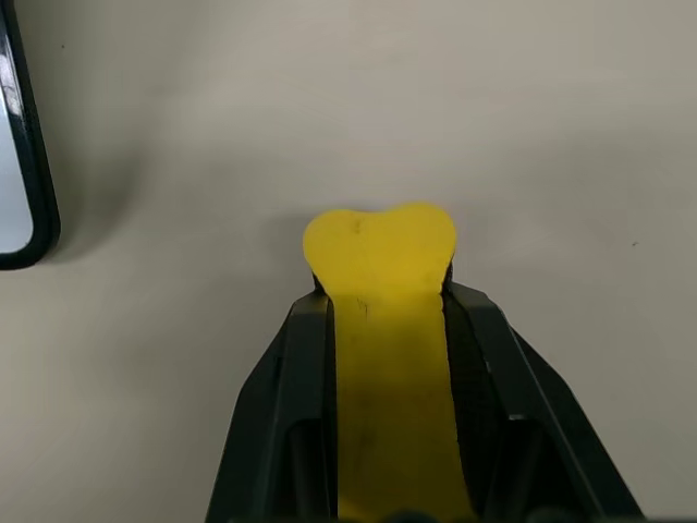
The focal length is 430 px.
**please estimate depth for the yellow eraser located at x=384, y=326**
Estimated at 8.7 centimetres.

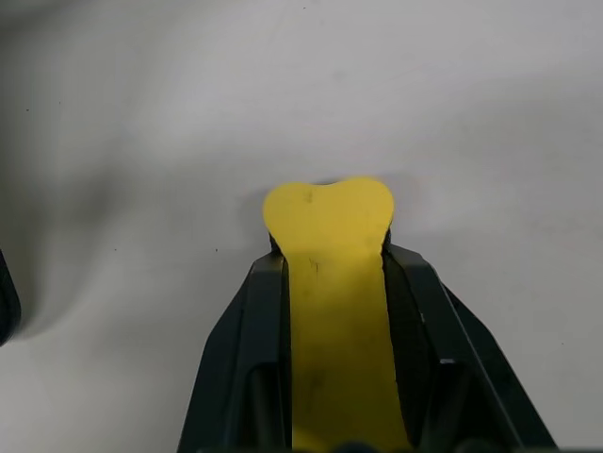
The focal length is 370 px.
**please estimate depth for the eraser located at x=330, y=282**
Estimated at 8.9 centimetres.

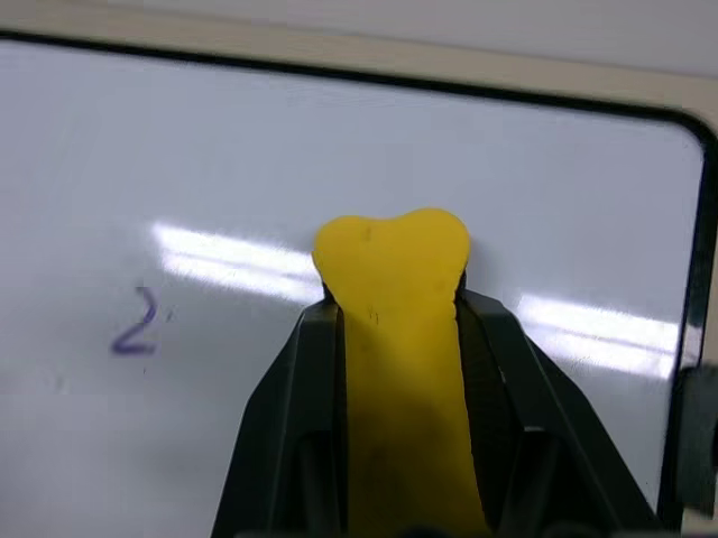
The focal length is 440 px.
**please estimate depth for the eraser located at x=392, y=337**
Estimated at 9.3 centimetres.

